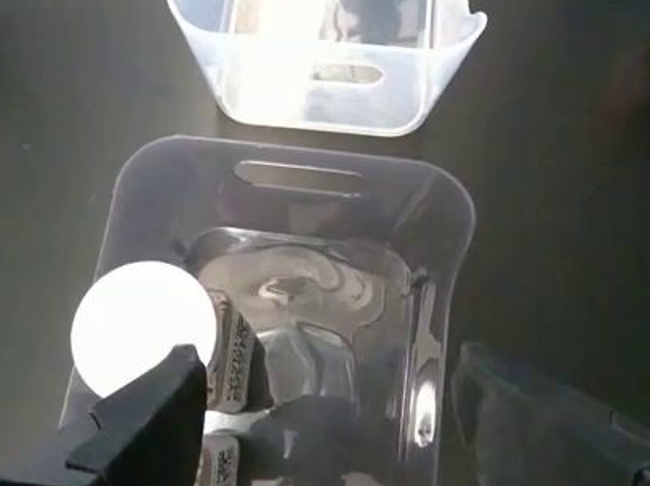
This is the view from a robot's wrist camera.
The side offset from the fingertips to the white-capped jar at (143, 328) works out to 53mm to the left.
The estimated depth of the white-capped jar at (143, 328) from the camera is 162mm.
